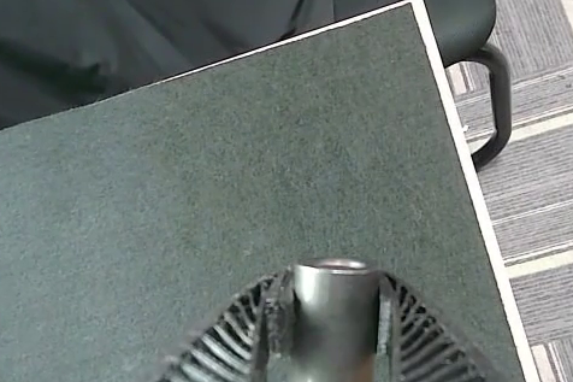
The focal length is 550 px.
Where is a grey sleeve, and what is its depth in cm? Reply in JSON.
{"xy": [331, 348], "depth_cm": 12.5}
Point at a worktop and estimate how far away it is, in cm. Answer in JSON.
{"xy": [142, 221], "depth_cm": 28.6}
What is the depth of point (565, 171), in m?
0.879
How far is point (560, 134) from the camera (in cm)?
89.3
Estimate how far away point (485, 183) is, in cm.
90.4
